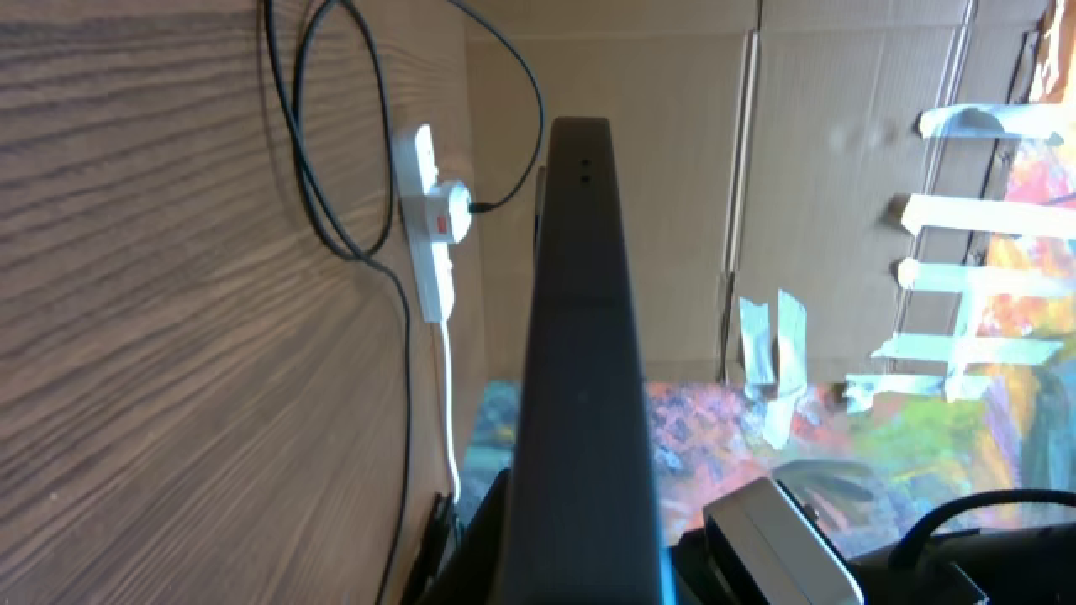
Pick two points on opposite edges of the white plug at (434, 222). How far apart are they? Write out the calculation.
Physical size: about 6.4 cm
Opposite edges: (406, 227), (470, 216)
Size in pixels = sqrt((470 - 406)^2 + (227 - 216)^2) = 65 px
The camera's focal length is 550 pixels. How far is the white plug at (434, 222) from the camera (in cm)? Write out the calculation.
Depth = focal length * physical size / size in pixels = 550 * 6.4 / 65 = 54.2 cm
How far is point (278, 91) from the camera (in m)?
0.298
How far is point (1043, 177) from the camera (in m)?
0.905
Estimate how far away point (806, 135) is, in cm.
88.8
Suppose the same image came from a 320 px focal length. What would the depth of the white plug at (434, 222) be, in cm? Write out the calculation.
Depth = focal length * physical size / size in pixels = 320 * 6.4 / 65 = 31.5 cm
